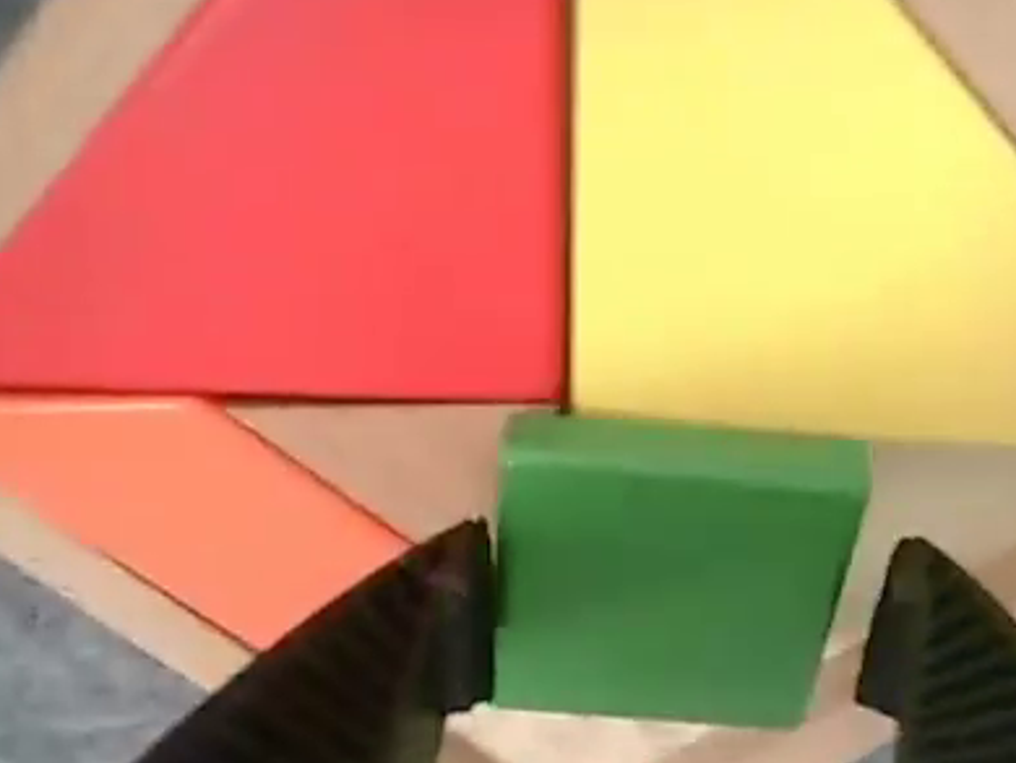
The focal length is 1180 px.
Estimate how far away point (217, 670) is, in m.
0.15
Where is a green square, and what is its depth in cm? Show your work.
Pixel: (660, 597)
Edges: (500, 558), (842, 587)
Apparent size = sqrt((842 - 500)**2 + (587 - 558)**2) = 343 px
Actual size ~ 3.6 cm
Depth = focal length * actual size / apparent size = 1180 * 3.6 / 343 = 12.4 cm
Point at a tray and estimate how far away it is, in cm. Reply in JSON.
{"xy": [100, 63], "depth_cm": 10.9}
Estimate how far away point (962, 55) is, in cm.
10.2
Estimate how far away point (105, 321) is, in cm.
12.2
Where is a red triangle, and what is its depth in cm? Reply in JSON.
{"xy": [350, 144], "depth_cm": 11.0}
